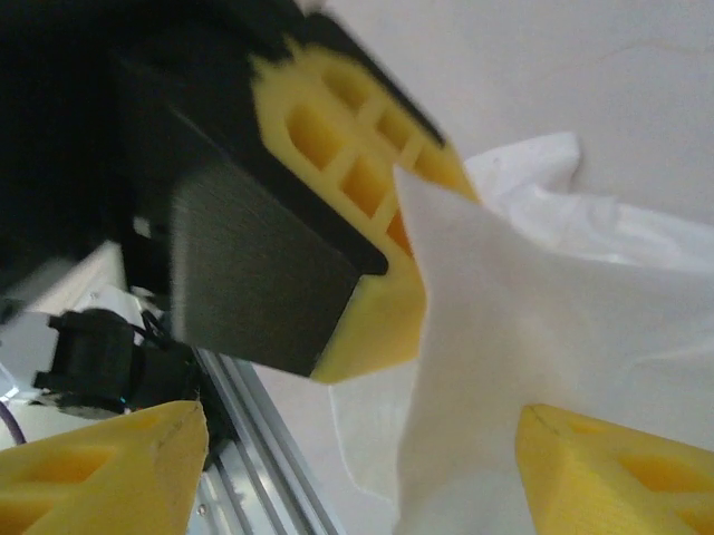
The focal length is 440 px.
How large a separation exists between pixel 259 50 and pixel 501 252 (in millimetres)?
59

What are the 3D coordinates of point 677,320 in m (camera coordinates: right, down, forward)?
(0.172, 0.028, 0.231)

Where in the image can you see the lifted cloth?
(526,334)

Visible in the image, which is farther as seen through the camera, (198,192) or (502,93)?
(502,93)

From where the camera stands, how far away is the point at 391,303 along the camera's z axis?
7.1 centimetres

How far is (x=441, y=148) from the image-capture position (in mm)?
95

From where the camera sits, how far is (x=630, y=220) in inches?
10.11

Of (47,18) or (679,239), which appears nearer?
(47,18)

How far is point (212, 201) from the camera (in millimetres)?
66

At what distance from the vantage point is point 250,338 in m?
0.085

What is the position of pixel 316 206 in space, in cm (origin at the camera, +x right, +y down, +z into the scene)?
(-0.6, -0.9, 6.5)

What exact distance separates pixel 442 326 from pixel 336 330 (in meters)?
0.019

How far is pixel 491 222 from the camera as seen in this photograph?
87 mm

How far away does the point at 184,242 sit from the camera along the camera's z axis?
0.242 feet

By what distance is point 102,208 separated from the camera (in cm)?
8.3

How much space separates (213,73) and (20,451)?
6.7cm

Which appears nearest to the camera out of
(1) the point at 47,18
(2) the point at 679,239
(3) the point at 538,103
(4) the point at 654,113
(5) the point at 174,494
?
(1) the point at 47,18

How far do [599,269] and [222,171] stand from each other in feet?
0.770
